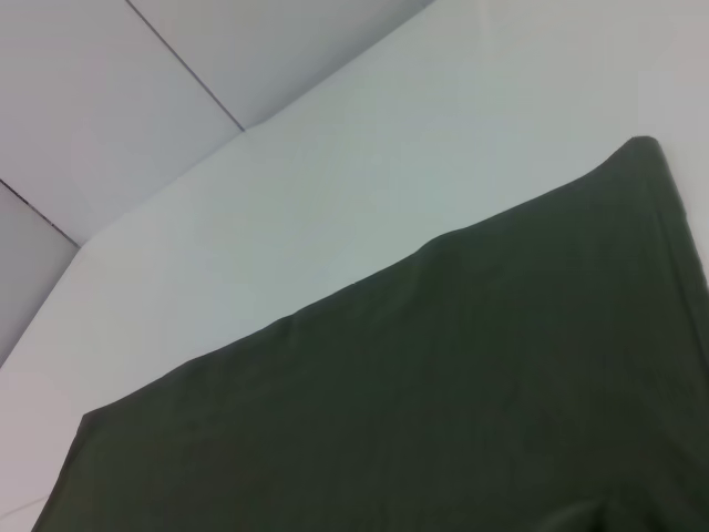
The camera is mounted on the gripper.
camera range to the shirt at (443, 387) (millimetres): 339
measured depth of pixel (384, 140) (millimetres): 633
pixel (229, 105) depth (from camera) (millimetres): 963
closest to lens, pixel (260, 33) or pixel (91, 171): pixel (260, 33)
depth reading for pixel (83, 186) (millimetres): 1071
